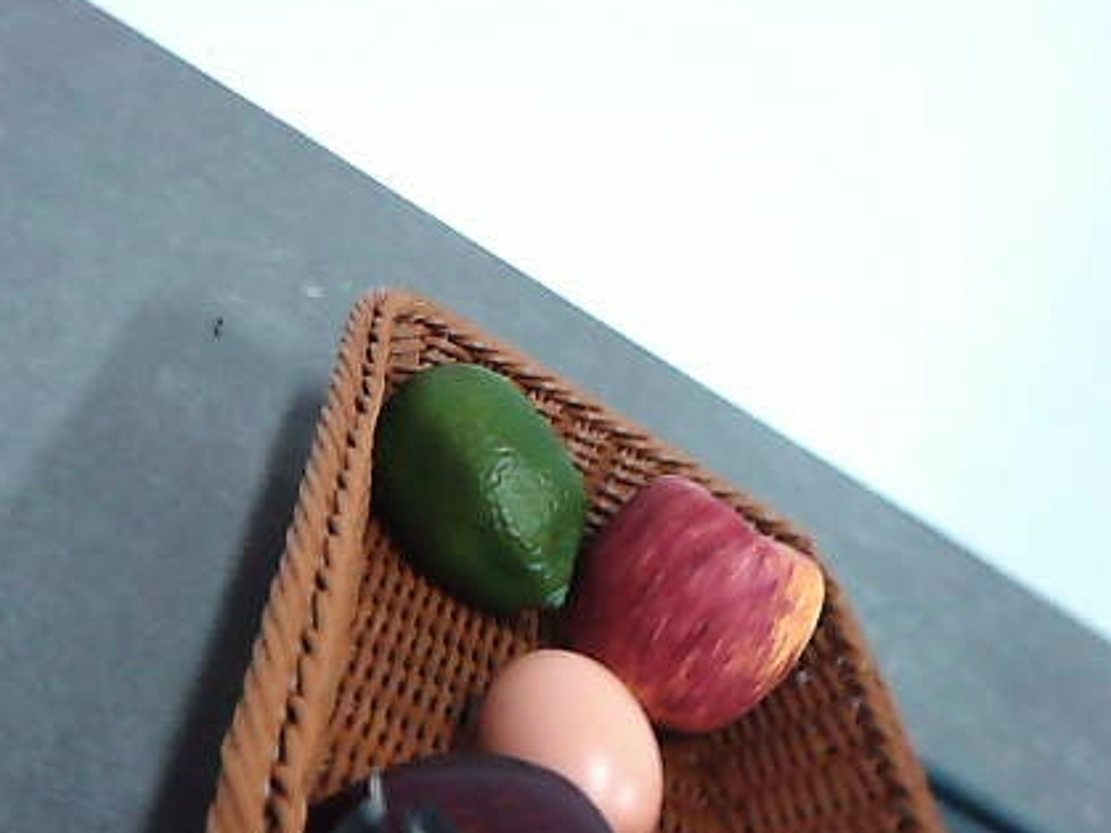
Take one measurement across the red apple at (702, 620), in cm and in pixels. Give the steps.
Actual span ≈ 7.0 cm
Endpoints: (589, 546), (787, 676)
Span in the image = √((787 − 589)² + (676 − 546)²) = 237 px
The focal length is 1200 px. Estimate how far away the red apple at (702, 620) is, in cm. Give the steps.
Depth = focal length × actual span / span in the image = 1200 × 7.0 / 237 = 35.4 cm
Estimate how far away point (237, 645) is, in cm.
32.4
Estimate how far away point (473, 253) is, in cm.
70.3
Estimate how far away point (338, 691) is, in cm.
31.5
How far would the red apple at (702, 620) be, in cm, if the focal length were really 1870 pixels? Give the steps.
Depth = focal length × actual span / span in the image = 1870 × 7.0 / 237 = 55.2 cm
